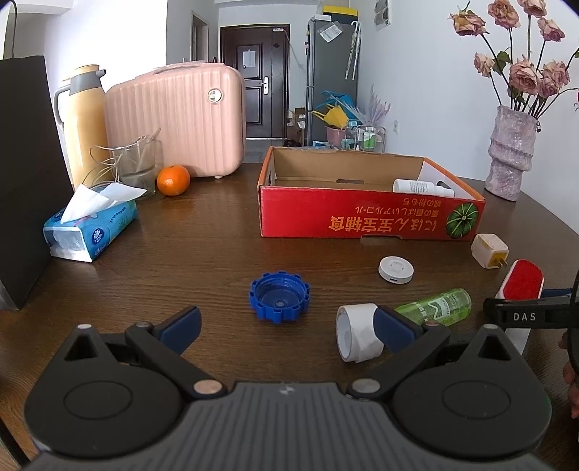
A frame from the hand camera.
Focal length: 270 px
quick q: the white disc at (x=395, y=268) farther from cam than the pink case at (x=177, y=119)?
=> no
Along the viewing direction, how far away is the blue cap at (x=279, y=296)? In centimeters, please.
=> 25.2
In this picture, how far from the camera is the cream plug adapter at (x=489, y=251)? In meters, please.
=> 0.287
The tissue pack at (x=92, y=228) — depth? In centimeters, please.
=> 28.9
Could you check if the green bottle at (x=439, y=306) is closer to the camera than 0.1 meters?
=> no
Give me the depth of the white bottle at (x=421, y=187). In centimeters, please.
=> 34.4
